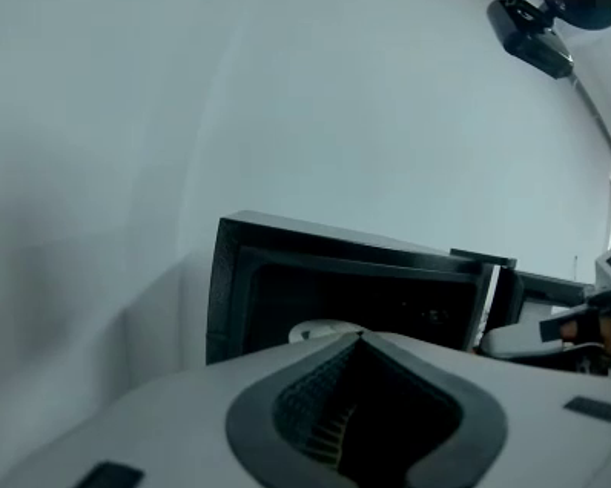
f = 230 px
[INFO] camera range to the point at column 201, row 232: 64.6 cm.
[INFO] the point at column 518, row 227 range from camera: 86.7 cm.
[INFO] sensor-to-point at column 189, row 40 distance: 52.0 cm.
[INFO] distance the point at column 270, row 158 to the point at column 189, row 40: 43.9 cm.
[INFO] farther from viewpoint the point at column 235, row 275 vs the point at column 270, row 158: The point at column 270, row 158.
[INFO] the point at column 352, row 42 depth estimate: 59.9 cm.
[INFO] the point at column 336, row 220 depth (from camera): 70.2 cm.
